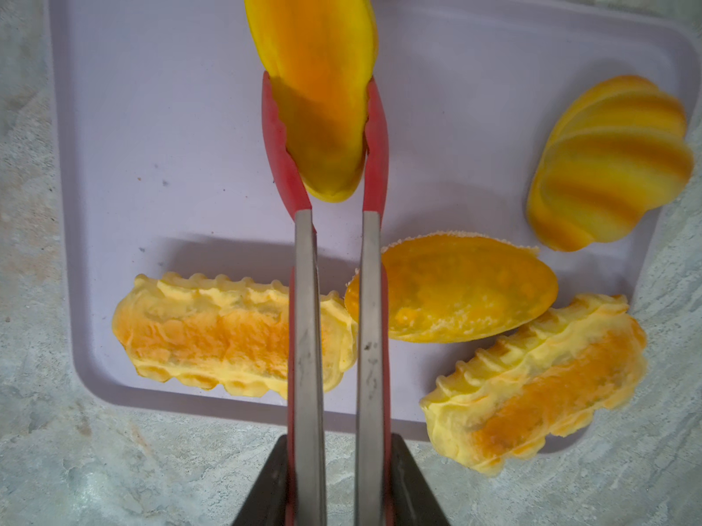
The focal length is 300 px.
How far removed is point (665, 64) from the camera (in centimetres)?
19.6

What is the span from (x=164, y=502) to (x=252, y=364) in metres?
0.176

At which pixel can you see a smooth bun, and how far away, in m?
(321, 114), 0.126 m

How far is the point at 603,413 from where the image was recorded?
233 millimetres

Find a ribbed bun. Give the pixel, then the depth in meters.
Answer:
[608,163], 0.162 meters

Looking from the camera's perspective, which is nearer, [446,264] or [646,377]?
[446,264]

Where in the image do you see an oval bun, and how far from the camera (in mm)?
(453,292), 155 mm

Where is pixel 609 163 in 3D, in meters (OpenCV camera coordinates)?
(0.133, -0.047, 0.162)

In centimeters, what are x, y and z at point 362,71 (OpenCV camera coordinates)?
(0.4, -7.2, 12.5)

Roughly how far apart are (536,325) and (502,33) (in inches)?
6.53

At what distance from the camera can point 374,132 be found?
127mm

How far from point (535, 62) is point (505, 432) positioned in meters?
0.212

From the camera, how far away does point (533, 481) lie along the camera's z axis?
0.240m

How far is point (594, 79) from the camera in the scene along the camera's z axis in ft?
0.643

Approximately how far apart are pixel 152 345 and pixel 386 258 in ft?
0.458

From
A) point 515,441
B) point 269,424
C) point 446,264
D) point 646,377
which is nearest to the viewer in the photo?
point 446,264

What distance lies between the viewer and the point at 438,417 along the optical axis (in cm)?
18.5

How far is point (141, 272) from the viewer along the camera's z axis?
0.654 ft

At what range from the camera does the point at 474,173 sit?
0.657ft

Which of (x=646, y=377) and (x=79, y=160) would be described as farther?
(x=646, y=377)
